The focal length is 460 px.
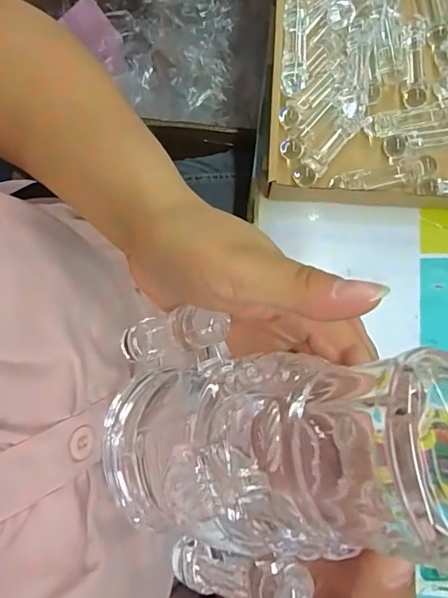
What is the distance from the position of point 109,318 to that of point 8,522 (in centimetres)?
10.6

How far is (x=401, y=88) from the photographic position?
39.5cm

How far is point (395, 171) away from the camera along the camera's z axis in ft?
1.29

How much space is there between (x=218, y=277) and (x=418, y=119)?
326mm

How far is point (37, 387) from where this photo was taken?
0.790ft

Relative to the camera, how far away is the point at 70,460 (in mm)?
255

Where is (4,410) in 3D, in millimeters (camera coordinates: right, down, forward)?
(-100, 45, 234)

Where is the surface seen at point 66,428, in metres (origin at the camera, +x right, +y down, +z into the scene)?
(-0.078, 0.057, 0.255)

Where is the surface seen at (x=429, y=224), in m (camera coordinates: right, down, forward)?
(0.184, -0.072, 0.399)

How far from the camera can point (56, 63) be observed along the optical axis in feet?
0.87

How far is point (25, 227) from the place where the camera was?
0.27 meters

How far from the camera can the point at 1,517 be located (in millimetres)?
230

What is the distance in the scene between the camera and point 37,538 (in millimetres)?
239

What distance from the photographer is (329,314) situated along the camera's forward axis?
169 millimetres
